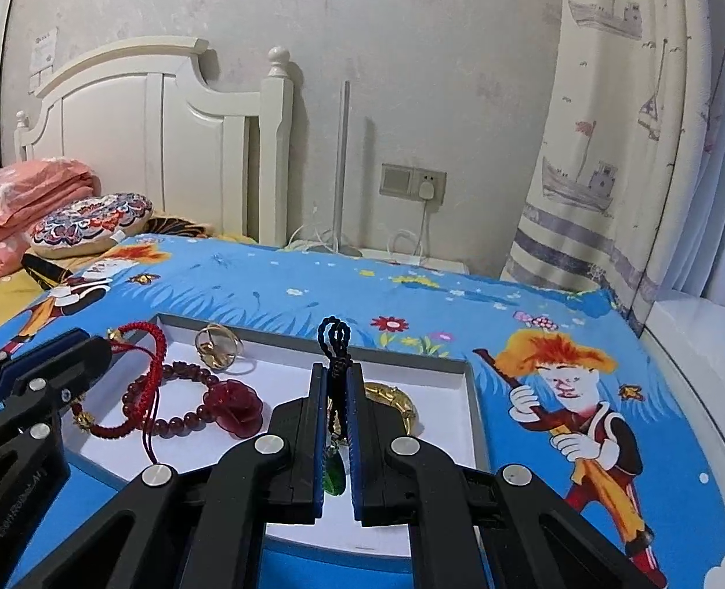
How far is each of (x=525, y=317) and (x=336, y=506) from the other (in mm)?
344

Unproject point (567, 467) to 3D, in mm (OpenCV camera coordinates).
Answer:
(162, 134, 222)

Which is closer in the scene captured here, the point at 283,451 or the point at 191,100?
the point at 283,451

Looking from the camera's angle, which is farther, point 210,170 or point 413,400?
point 210,170

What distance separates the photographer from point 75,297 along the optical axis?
13.95 inches

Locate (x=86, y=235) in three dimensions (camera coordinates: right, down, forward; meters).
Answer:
(-0.649, -0.139, 0.651)

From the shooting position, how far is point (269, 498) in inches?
2.50

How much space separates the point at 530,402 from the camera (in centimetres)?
28.8

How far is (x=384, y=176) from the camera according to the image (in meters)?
0.932

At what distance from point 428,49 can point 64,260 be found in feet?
3.496

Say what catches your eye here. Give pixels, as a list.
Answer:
- dark red bead bracelet (194, 410)
- red cord bracelet (156, 369)
- thick gold bangle (391, 398)
- thin gold ring (220, 349)
- green pendant (334, 477)

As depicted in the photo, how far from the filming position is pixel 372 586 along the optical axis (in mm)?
146

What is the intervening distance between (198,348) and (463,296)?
1.088ft

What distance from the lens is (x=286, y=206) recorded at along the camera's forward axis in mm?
995

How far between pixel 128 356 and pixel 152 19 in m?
1.252

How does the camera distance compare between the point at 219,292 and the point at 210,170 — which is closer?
the point at 219,292

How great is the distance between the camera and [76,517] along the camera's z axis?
13.7cm

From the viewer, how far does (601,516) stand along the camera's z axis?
7.00 inches
